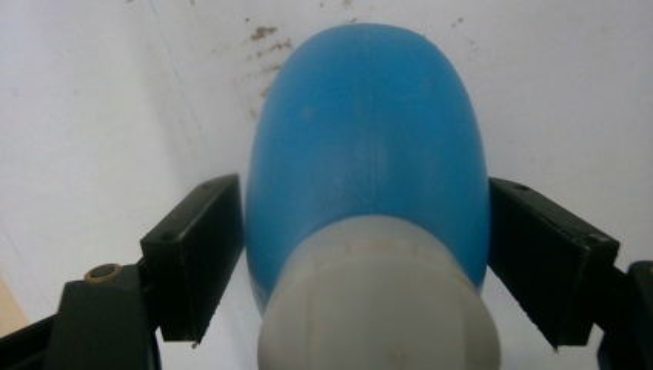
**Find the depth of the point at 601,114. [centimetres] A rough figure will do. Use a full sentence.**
Relative to the camera, the point at 601,114 sits at a depth of 21 cm.

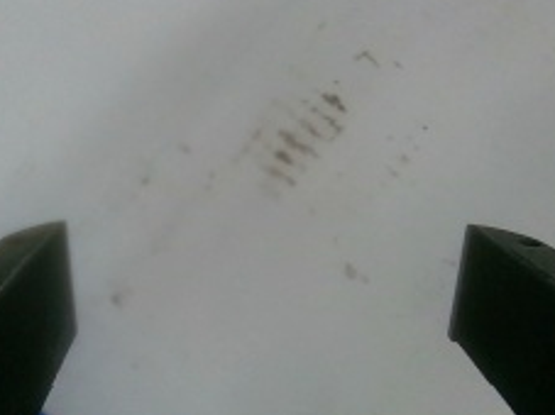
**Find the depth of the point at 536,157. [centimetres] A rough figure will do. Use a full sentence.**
Relative to the camera, the point at 536,157 sits at a depth of 34 cm.

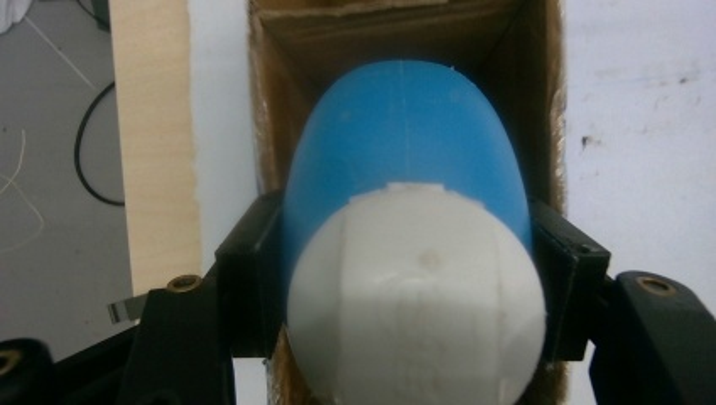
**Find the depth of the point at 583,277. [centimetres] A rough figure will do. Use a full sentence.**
Relative to the camera, the point at 583,277 sits at a depth of 7 cm.

